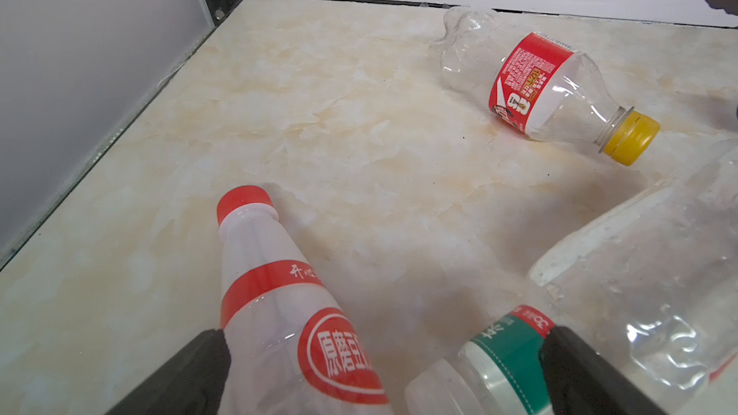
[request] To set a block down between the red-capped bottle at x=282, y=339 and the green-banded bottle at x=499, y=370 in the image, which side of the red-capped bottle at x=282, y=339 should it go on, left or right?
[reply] right
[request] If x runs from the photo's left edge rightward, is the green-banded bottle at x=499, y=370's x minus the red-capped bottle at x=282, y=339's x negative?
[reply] no
